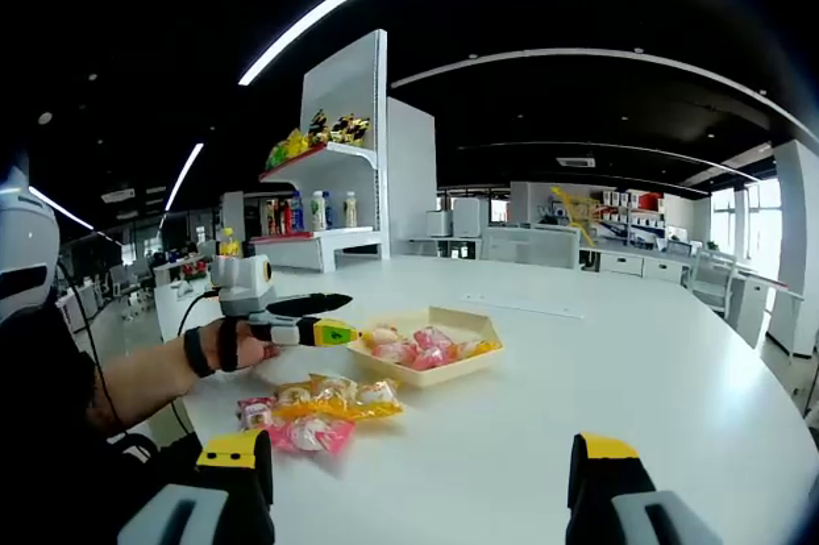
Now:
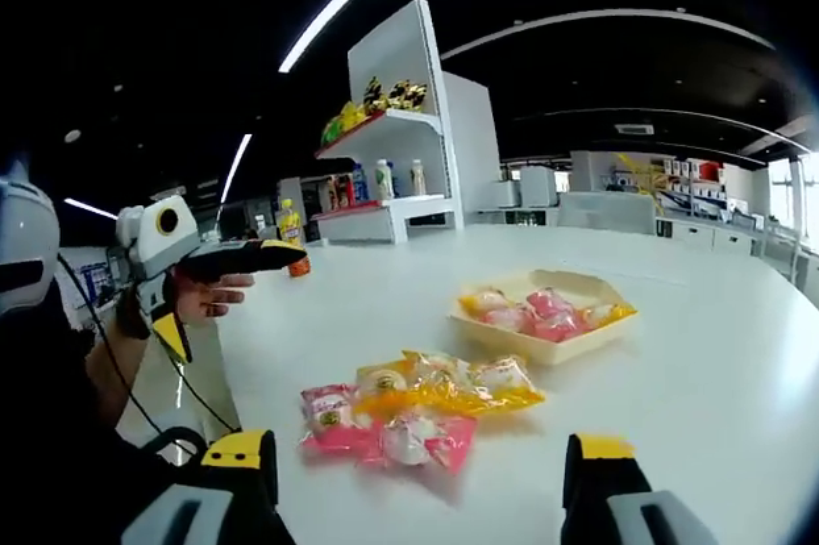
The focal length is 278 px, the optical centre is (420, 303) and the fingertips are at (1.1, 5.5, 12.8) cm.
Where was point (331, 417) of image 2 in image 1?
[257, 419]
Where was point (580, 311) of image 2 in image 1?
[456, 345]
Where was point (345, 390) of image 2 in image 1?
[268, 400]
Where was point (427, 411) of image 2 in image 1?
[322, 415]
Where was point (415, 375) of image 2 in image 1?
[317, 392]
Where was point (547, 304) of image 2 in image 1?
[425, 340]
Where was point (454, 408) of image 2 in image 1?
[341, 415]
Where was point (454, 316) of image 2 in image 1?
[350, 348]
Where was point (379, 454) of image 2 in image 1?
[288, 443]
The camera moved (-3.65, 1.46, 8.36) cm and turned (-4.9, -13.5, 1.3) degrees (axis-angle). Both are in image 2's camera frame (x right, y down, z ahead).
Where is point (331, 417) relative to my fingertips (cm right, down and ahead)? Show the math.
Same point in image 1: (257, 419)
Lens distortion: too large to triangulate
Depth ≈ 17.0 cm
Right of the camera ≈ -6.0 cm
Down from the camera ≈ 7.7 cm
From the fingertips = (right, down, depth) - fingertips = (-6.0, 7.7, 17.0) - (1.1, 5.5, 12.8) = (-7.1, 2.2, 4.2) cm
Would the fingertips close on that exact spot? no
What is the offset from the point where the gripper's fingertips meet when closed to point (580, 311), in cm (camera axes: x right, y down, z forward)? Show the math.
Same point in image 1: (456, 345)
Lens distortion: too large to triangulate
Depth ≈ 25.3 cm
Right of the camera ≈ 16.5 cm
Down from the camera ≈ 0.8 cm
From the fingertips = (right, down, depth) - fingertips = (16.5, 0.8, 25.3) - (1.1, 5.5, 12.8) = (15.4, -4.7, 12.5) cm
Would the fingertips close on that exact spot? no
